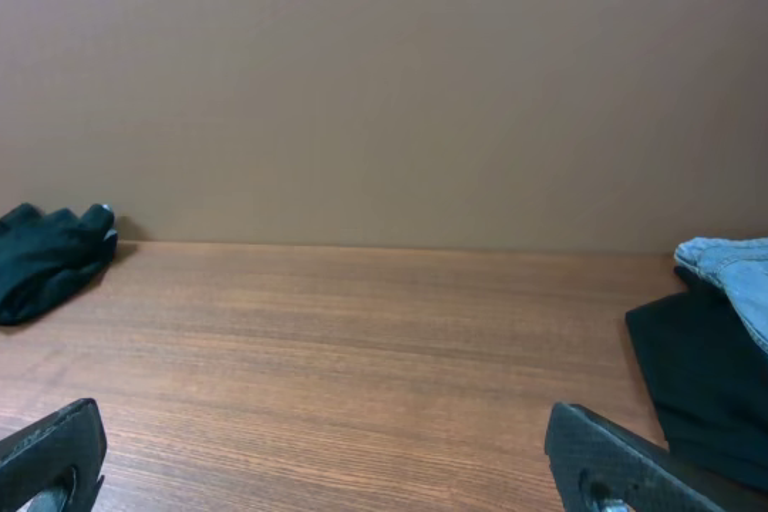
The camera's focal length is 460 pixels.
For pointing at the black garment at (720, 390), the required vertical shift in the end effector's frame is down.
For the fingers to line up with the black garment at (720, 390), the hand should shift 10.9 in right.
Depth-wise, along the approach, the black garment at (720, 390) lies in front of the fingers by 7.5 in.
